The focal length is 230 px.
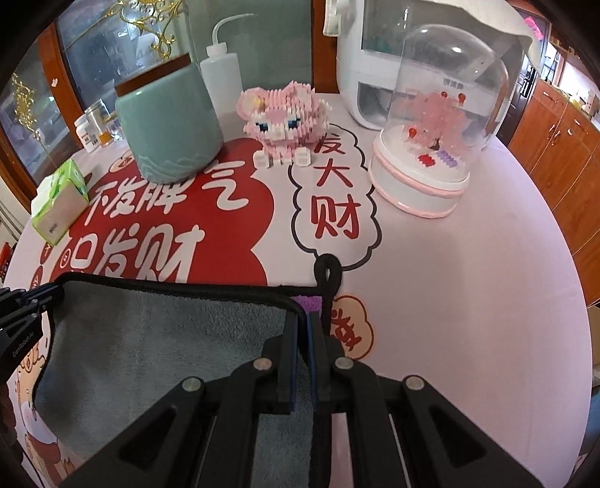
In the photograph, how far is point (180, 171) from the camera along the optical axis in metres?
0.212

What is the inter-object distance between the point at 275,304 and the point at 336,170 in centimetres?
16.0

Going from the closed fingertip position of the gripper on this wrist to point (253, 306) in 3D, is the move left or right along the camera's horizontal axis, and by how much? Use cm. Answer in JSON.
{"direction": "left", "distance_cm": 3.1}

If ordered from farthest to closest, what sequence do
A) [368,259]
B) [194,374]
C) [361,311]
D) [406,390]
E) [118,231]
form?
[118,231] → [368,259] → [361,311] → [194,374] → [406,390]

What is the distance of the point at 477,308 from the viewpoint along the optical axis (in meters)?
0.148

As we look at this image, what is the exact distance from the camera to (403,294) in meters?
0.159

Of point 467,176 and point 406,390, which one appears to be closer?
point 406,390

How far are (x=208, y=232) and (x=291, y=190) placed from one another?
8.8 centimetres

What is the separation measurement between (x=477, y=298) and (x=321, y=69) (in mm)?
443

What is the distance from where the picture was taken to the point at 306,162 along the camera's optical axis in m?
0.226

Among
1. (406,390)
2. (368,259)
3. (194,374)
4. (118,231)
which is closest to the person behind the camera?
(406,390)

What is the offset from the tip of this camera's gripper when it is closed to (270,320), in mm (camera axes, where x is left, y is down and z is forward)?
(20, 2, 10)

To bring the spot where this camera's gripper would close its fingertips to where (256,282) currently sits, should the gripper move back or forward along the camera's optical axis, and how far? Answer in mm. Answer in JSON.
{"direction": "forward", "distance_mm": 38}

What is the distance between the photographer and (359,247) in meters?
0.180

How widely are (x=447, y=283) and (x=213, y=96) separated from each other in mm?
403

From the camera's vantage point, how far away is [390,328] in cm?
14.7

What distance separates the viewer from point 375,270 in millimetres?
170

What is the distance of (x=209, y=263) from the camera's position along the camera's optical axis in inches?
6.96

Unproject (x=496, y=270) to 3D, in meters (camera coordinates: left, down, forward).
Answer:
(-0.192, 0.012, 0.164)

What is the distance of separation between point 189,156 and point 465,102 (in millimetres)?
265

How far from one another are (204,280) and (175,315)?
38 millimetres

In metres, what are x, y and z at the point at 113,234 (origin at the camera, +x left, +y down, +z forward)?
(0.217, -0.027, 0.199)

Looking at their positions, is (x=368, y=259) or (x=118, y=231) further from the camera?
(x=118, y=231)

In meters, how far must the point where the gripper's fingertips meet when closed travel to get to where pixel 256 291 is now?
0.037

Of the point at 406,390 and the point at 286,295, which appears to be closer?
the point at 406,390

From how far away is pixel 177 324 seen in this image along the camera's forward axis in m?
0.140

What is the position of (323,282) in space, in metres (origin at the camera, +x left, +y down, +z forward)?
(-0.016, 0.017, 0.163)
